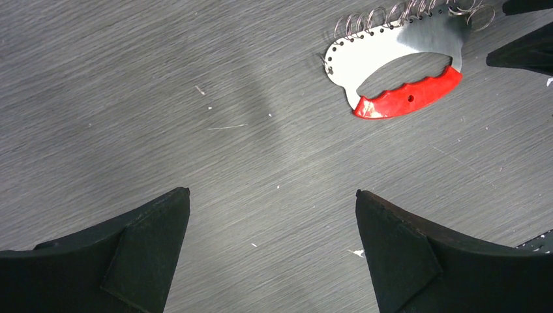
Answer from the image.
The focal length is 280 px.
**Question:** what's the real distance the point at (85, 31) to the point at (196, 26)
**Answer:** 8.8 cm

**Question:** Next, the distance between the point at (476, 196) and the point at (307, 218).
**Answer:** 20.3 cm

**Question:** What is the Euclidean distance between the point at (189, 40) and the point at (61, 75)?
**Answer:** 10.9 cm

